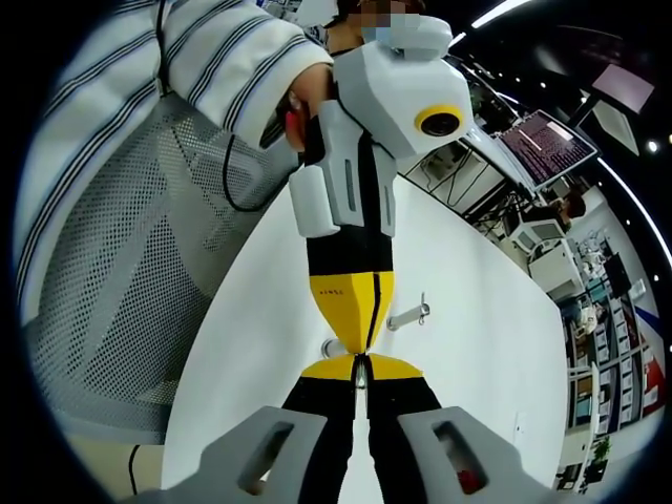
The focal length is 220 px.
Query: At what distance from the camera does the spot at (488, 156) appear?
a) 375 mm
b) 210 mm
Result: a)
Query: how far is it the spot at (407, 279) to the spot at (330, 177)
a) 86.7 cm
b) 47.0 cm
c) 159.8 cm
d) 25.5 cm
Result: d)
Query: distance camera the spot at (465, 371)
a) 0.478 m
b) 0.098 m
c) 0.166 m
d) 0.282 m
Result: d)
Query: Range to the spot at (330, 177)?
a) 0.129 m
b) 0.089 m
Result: b)
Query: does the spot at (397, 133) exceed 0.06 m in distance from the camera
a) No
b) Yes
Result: b)
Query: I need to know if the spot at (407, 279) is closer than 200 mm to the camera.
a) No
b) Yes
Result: a)
